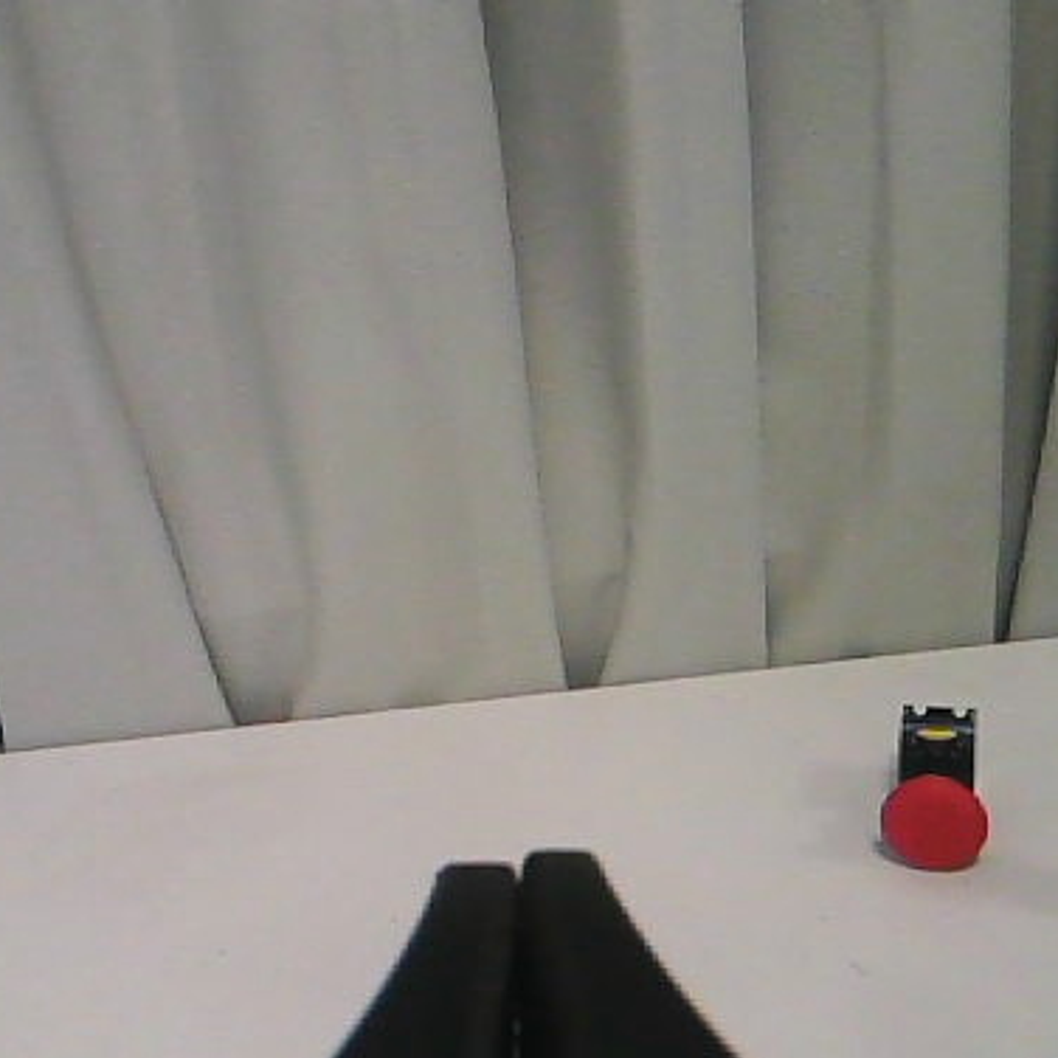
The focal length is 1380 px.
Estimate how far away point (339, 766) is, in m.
0.64
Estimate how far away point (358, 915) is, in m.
0.52
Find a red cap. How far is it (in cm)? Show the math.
Pixel: (935, 823)
Edge pixels: (882, 821), (986, 821)
Apparent span = 986 − 882 = 104 px
True span ≈ 3.7 cm
Distance from the camera = focal length × true span / apparent span = 1380 × 3.7 / 104 = 49.1 cm
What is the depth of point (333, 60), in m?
0.55
